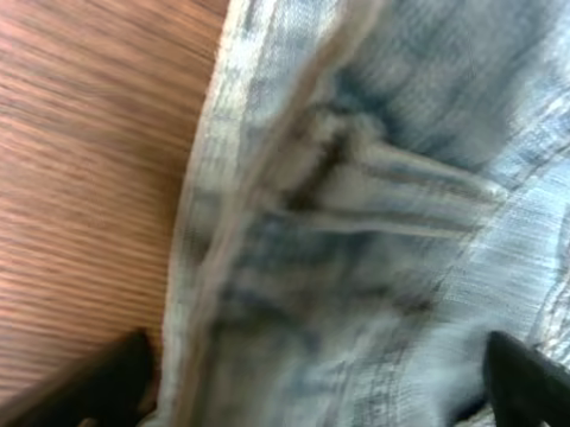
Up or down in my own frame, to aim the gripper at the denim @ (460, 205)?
up
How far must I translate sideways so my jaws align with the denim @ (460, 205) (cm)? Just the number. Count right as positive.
+4.4
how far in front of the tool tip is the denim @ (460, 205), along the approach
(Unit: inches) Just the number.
1.4
